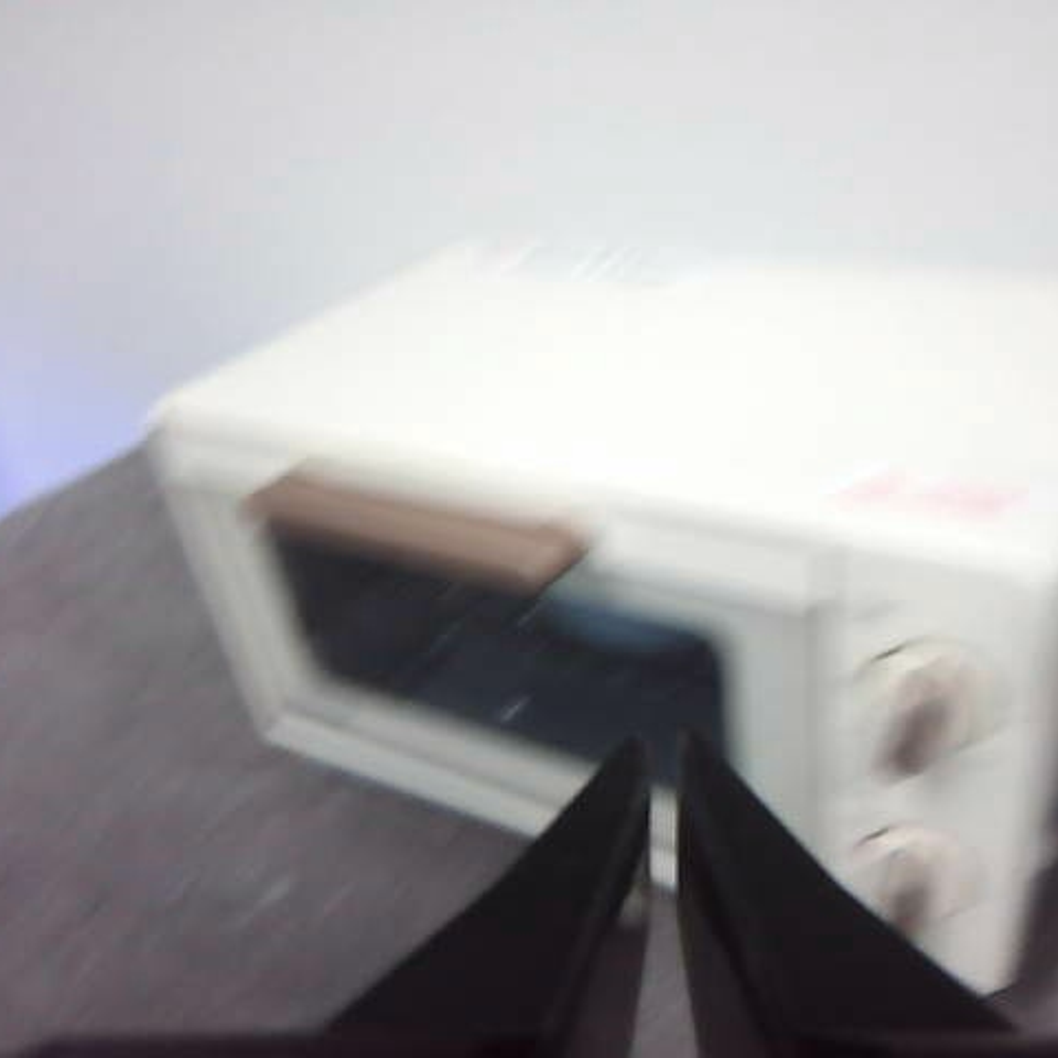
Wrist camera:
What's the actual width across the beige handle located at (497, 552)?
Probably around 0.9 in.

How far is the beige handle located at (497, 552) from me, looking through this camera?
Roughly 12.3 in.

